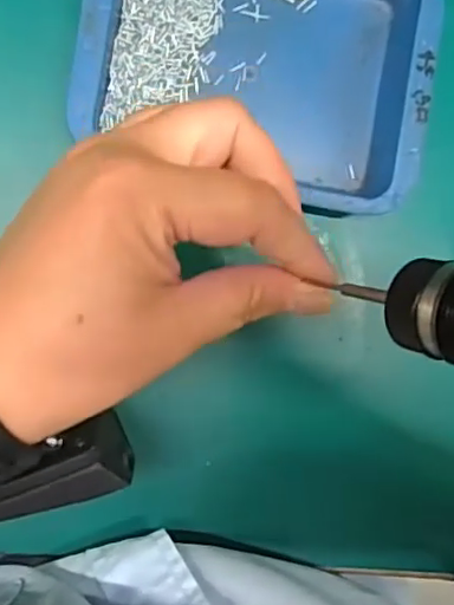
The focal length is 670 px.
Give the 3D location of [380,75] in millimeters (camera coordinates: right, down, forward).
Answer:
(74, -110, 323)

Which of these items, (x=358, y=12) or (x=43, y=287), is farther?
(x=358, y=12)

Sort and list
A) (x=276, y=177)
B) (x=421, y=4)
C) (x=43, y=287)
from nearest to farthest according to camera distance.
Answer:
(x=43, y=287) → (x=276, y=177) → (x=421, y=4)

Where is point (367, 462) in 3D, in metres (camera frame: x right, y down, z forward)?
(0.069, 0.079, 0.332)

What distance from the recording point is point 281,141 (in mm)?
319

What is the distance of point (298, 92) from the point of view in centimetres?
31.9

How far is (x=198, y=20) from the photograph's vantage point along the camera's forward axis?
303 mm

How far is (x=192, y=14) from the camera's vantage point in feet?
0.99

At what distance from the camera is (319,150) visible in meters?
0.32

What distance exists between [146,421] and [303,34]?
20.1 centimetres

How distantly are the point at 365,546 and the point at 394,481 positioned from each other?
0.03 m

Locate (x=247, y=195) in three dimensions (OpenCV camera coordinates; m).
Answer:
(0.006, -0.030, 0.190)

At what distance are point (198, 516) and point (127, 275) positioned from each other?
7.14 inches

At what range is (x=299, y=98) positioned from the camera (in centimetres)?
31.9

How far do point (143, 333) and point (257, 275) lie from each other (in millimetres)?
44

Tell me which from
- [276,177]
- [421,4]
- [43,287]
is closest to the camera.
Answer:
[43,287]

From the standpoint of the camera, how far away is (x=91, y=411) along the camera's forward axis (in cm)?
20.0

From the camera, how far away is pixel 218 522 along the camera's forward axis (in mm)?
324

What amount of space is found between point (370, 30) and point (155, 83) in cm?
10.9

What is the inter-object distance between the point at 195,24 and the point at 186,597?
0.25 m

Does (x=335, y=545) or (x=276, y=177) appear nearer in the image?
(x=276, y=177)

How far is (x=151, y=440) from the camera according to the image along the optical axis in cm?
32.8

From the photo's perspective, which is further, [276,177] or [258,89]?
[258,89]
